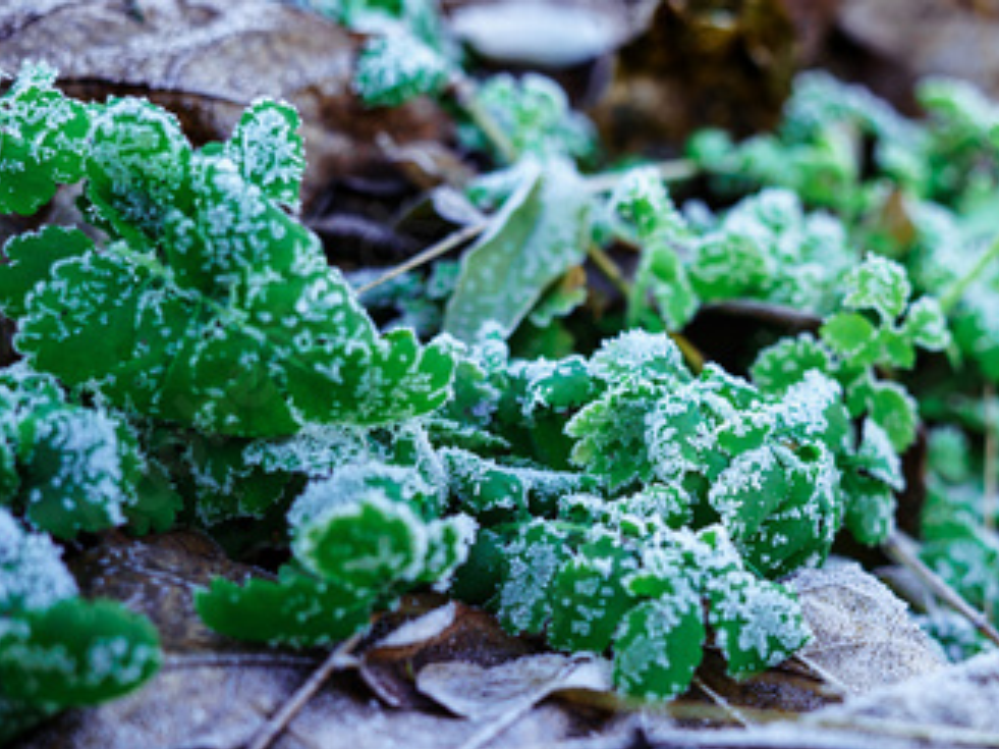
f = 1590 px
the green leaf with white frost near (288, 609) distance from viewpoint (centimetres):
23.8
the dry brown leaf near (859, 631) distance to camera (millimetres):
275
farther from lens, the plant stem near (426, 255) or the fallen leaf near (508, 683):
plant stem
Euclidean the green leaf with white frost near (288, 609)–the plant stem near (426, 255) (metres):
0.106
